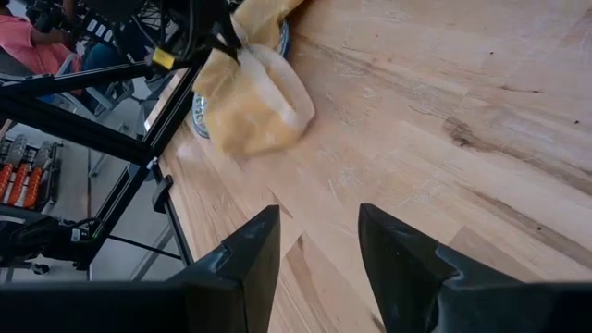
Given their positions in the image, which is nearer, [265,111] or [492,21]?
[492,21]

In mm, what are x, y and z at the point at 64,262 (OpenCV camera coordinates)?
(-459, 192, 587)

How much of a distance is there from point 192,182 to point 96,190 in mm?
3007

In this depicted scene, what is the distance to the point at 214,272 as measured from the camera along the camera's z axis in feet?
0.20

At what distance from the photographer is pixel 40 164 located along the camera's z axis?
4022 mm

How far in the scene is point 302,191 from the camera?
0.985ft

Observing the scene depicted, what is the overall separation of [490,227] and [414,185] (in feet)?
0.19

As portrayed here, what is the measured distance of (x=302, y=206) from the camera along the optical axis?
292 millimetres

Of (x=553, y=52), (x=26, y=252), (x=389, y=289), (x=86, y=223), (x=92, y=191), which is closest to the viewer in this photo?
(x=389, y=289)

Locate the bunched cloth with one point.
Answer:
[254, 97]

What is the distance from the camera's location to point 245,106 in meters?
0.34

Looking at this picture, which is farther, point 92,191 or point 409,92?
point 92,191

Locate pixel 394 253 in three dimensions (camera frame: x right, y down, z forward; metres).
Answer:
(0.026, 0.023, 0.079)

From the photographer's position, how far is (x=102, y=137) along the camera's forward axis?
50.5 centimetres

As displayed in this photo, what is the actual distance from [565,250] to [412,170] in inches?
3.94

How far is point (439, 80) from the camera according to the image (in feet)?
0.80

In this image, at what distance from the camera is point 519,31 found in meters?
0.21

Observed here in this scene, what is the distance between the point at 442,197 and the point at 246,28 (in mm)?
355
